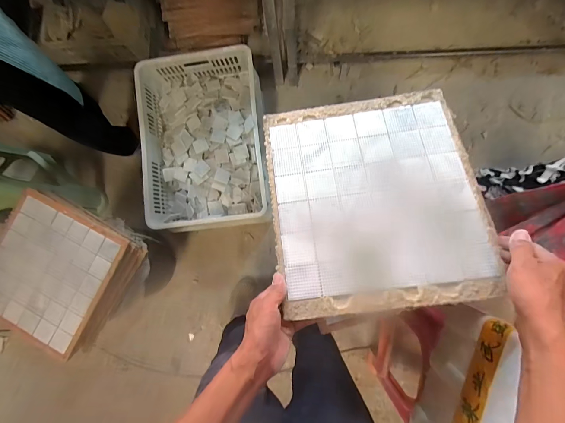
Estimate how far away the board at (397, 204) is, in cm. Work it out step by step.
Endpoints: (275, 253), (494, 226)
Real span ≈ 34.3 cm
Span in the image = √((494 − 275)² + (253 − 226)²) = 221 px
Focal length ≈ 280 px
Depth = focal length × real span / span in the image = 280 × 34.3 / 221 = 43.5 cm
